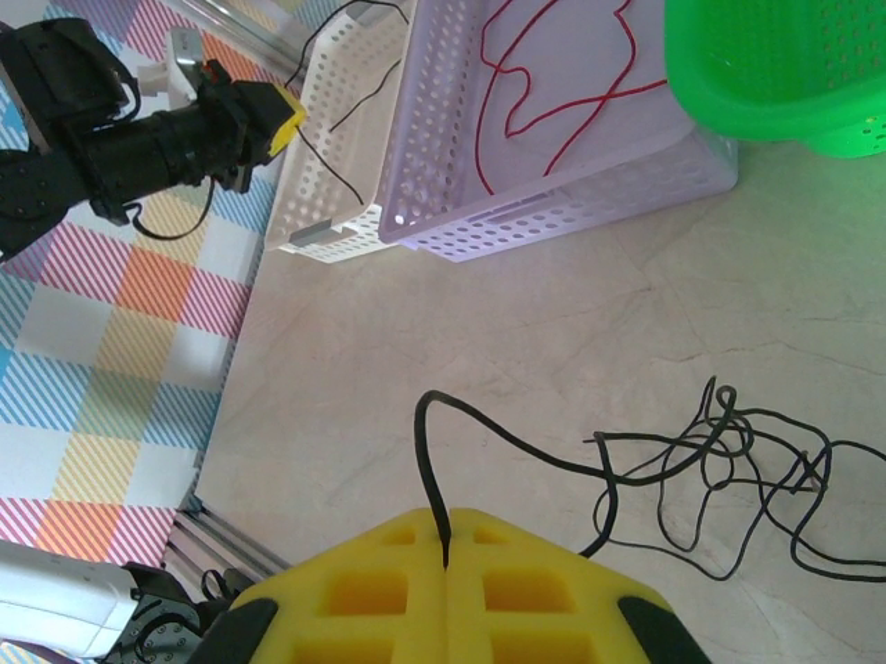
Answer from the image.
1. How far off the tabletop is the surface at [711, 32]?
8.4 cm
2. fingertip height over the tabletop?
24.1 cm
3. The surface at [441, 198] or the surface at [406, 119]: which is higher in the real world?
The surface at [406, 119]
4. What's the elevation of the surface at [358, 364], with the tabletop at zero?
0.0 cm
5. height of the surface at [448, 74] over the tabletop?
4.1 cm
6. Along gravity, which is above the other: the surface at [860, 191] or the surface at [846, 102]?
The surface at [846, 102]
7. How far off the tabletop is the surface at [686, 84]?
9.5 cm
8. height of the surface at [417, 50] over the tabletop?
7.9 cm
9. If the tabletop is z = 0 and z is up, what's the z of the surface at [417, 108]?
6.9 cm
